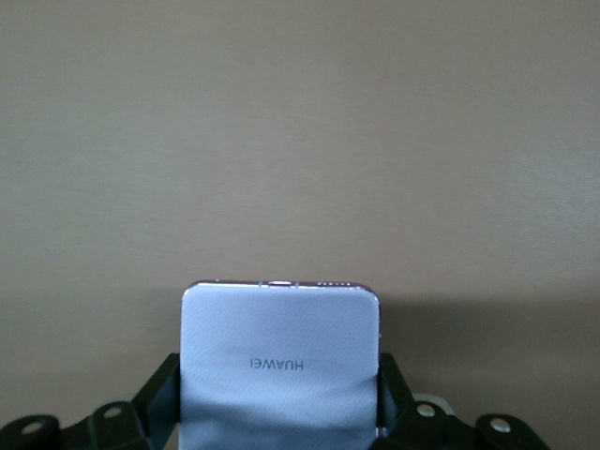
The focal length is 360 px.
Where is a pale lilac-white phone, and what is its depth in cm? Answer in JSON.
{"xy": [279, 355], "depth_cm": 12.9}
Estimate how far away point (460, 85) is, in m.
0.195
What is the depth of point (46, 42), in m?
0.192
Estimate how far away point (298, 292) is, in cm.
13.0
